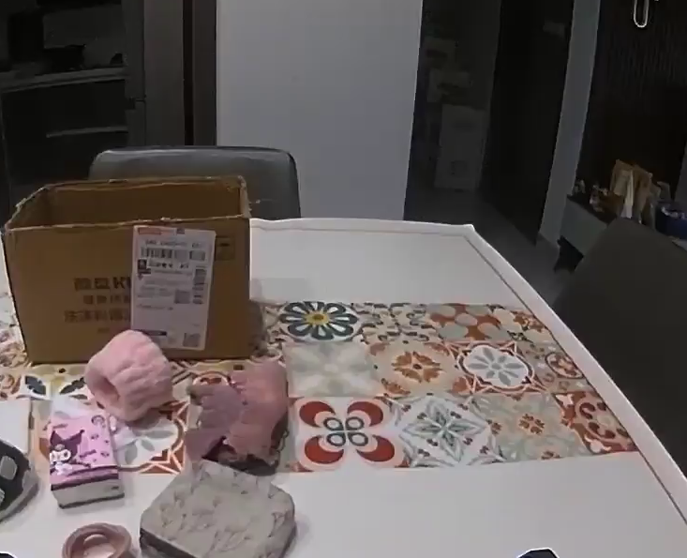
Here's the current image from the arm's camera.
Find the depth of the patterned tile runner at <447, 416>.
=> That's 515 millimetres.
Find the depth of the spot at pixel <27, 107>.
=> That's 3207 millimetres.
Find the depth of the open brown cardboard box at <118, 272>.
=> That's 499 millimetres.
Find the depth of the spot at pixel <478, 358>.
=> That's 611 millimetres.
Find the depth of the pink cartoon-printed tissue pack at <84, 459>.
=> That's 377 millimetres.
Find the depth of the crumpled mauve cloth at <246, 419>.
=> That's 418 millimetres.
